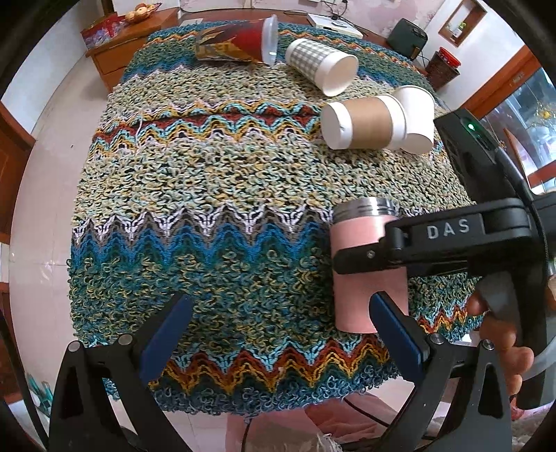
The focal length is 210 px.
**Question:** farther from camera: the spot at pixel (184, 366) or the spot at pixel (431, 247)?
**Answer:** the spot at pixel (184, 366)

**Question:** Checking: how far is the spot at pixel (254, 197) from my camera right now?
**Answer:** around 202 mm

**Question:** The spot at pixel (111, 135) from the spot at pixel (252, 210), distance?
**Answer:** around 219 mm

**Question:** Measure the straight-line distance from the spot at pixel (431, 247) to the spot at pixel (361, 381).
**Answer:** around 182 mm

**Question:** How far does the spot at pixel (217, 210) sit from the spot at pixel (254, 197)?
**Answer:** around 38 mm

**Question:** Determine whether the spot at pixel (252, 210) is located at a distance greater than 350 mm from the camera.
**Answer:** no

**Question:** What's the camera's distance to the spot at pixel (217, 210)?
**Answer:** around 196 mm

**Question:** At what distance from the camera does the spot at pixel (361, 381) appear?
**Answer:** around 177 mm

